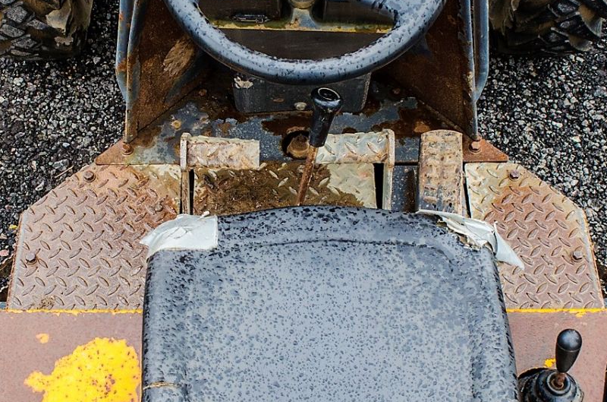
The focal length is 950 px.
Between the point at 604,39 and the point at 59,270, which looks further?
the point at 604,39

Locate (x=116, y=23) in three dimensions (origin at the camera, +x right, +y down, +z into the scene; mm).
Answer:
(-644, -609, 3230)

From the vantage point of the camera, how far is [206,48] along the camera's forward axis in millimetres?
1699

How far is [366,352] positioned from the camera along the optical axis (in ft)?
4.85

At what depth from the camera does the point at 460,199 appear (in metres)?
2.13

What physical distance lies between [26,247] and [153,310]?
89 cm

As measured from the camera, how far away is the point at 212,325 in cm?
151

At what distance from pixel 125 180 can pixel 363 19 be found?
73 centimetres

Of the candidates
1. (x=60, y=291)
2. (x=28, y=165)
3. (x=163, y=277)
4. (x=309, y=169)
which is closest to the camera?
(x=163, y=277)

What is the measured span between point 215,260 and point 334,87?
0.79 m

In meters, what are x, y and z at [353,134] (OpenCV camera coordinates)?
(0.11, -0.15, 2.17)

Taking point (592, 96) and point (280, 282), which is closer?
point (280, 282)

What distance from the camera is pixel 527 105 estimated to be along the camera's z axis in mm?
3075

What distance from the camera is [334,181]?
2201 millimetres

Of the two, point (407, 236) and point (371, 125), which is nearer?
point (407, 236)

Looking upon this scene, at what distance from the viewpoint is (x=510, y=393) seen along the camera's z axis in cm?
144

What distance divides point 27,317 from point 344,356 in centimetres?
62

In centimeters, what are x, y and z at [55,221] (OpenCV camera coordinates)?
(-62, 5, 234)

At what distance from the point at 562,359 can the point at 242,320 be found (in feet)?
1.62

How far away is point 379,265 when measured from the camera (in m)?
1.59

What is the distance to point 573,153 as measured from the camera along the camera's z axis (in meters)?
2.97

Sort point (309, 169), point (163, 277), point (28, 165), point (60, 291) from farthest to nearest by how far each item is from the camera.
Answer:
point (28, 165) → point (60, 291) → point (309, 169) → point (163, 277)

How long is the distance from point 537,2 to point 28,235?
1.65m
